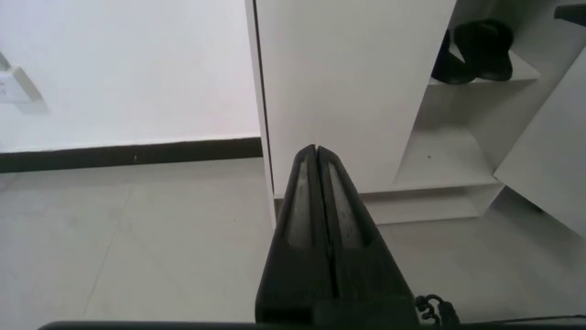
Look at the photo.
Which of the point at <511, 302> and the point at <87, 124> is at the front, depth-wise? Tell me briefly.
The point at <511, 302> is closest.
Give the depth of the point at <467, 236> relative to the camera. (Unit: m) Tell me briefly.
Close to 0.763 m.
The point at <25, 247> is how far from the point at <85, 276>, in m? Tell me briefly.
I get 0.198 m.
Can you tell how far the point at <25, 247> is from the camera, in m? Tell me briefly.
Maybe 0.739 m.
